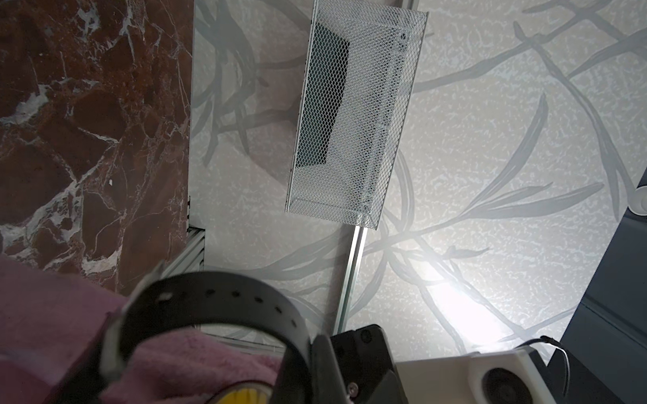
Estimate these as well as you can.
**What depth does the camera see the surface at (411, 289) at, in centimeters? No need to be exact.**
I'd estimate 69 centimeters.

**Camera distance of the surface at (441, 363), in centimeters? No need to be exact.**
The depth is 17 centimeters.

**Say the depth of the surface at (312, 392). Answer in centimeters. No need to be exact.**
7 centimeters from the camera.

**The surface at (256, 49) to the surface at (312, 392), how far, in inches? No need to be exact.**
23 inches

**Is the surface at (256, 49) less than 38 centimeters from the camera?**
no

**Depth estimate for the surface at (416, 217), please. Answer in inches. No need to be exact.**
The depth is 25 inches.

